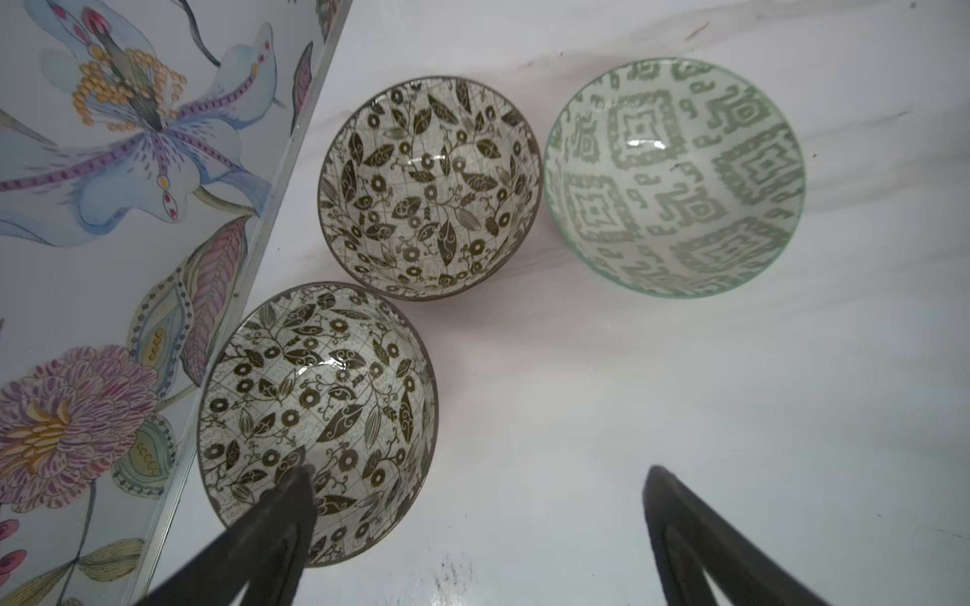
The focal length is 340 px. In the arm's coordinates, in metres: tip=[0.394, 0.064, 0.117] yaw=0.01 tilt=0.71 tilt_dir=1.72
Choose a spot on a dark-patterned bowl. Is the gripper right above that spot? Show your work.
Dark-patterned bowl: at (321, 392)
Going straight down, the gripper lands at: (499, 433)
Offset right in the picture ≈ -0.107 m
Offset up in the picture ≈ 0.023 m
Picture right, in the arm's axes = (cos(yaw), sin(yaw)) = (cos(0.01), sin(0.01)) = (1.000, 0.010)
Picture up, in the arm's axes = (-sin(yaw), cos(yaw)) = (-0.010, 1.000)
Move = offset right × picture right + offset up × picture up = -0.107 × (1.000, 0.010) + 0.023 × (-0.010, 1.000) = (-0.107, 0.022) m
Target = tip + move = (0.394, 0.064) + (-0.107, 0.022) = (0.287, 0.086) m
Distance to move = √((-0.107)² + 0.022²) = 0.109 m
Lined up (within 0.02 m)? 0.109 ≥ 0.02, so no
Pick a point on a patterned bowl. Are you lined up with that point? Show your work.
Patterned bowl: at (675, 169)
Going straight down, the gripper lands at: (499, 433)
Offset right in the picture ≈ 0.109 m
Offset up in the picture ≈ 0.143 m
Picture right, in the arm's axes = (cos(yaw), sin(yaw)) = (cos(0.01), sin(0.01)) = (1.000, 0.010)
Picture up, in the arm's axes = (-sin(yaw), cos(yaw)) = (-0.010, 1.000)
Move = offset right × picture right + offset up × picture up = 0.109 × (1.000, 0.010) + 0.143 × (-0.010, 1.000) = (0.108, 0.144) m
Target = tip + move = (0.394, 0.064) + (0.108, 0.144) = (0.502, 0.208) m
Distance to move = √(0.108² + 0.144²) = 0.180 m
Lined up (within 0.02 m)? 0.180 ≥ 0.02, so no
